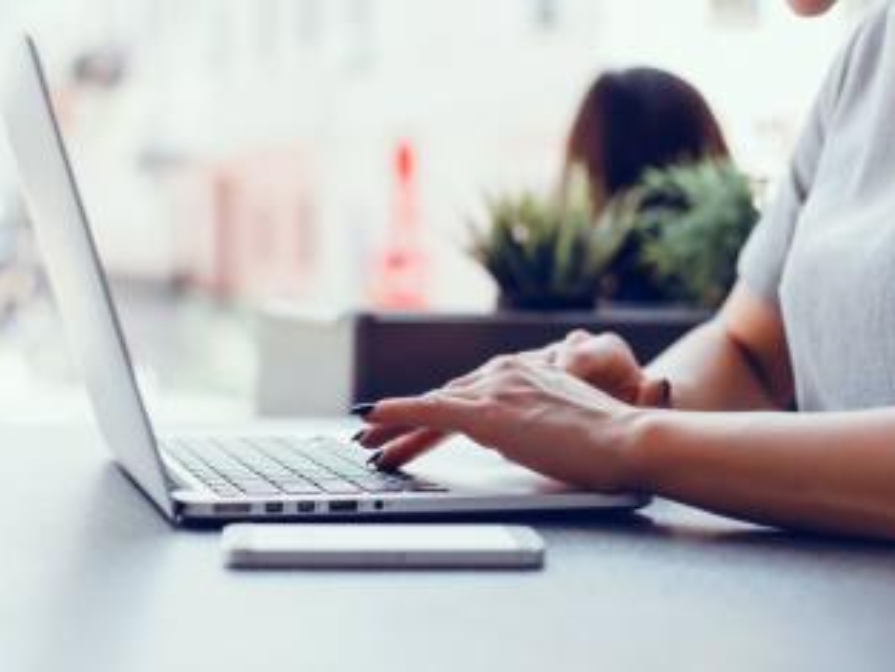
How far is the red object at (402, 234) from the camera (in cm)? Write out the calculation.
Edge pixels: (410, 139), (401, 310)
Actual span across the line of sight ~ 26.9 cm
Span in pixels = sqrt((410 - 401)**2 + (310 - 139)**2) = 171 px
Focal length ~ 2610 px
Distance from the camera = focal length * actual span / span in pixels = 2610 * 26.9 / 171 = 410.6 cm
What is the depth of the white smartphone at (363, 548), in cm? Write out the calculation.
Edge pixels: (221, 546), (545, 546)
Actual span across the line of sight ~ 13.5 cm
Span in pixels = 545 - 221 = 324 px
Distance from the camera = focal length * actual span / span in pixels = 2610 * 13.5 / 324 = 108.8 cm
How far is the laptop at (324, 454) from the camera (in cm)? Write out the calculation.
Edge pixels: (19, 37), (645, 504)
Actual span across the line of sight ~ 36.9 cm
Span in pixels = sqrt((645 - 19)**2 + (504 - 37)**2) = 781 px
Distance from the camera = focal length * actual span / span in pixels = 2610 * 36.9 / 781 = 123.3 cm
